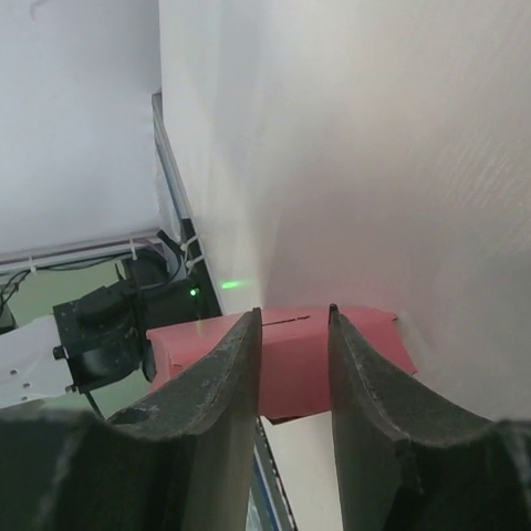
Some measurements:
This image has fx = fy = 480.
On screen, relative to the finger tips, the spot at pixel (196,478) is lower.
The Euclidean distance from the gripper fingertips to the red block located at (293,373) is 2 centimetres.
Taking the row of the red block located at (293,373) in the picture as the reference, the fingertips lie above it.
